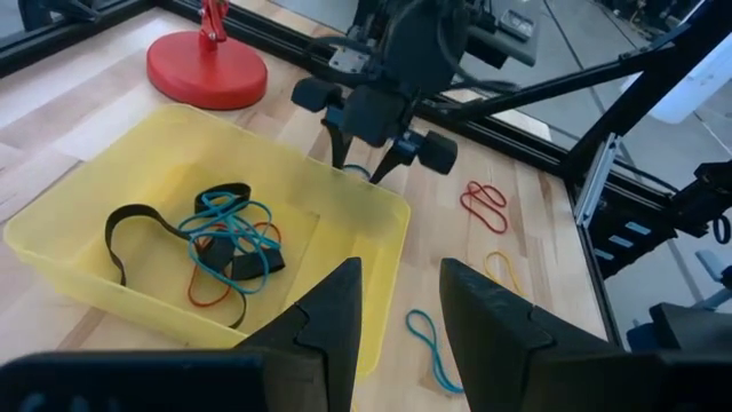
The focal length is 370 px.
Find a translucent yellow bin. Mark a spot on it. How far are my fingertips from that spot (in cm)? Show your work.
Where the fingertips would meet: pixel (403, 274), depth ≈ 11.0 cm
Translucent yellow bin: pixel (184, 153), depth ≈ 38.2 cm
Ahead = object depth - fingertip depth = 38.2 - 11.0 = 27.2 cm
Right of the fingertips ≈ -20.1 cm
Down from the fingertips ≈ -7.6 cm
Total distance = √(ahead² + right² + down²) = √(27.2² + (-20.1)² + (-7.6)²) = 34.7 cm
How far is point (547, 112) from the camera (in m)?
2.762
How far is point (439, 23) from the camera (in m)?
0.280
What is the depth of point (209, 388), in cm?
3.5
